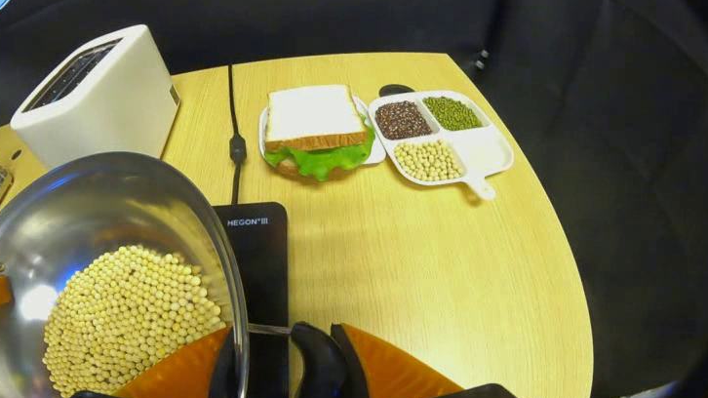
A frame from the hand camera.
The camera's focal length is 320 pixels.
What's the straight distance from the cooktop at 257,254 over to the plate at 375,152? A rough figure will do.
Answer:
Roughly 18 cm in a straight line.
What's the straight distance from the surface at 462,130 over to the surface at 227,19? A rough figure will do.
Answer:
Roughly 52 cm in a straight line.
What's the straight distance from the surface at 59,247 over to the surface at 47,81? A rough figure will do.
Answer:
Roughly 24 cm in a straight line.
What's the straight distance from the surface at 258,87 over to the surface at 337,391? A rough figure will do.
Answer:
Roughly 45 cm in a straight line.
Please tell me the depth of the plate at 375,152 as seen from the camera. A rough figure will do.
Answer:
Maybe 33 cm.
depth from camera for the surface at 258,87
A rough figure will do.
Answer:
Close to 43 cm.
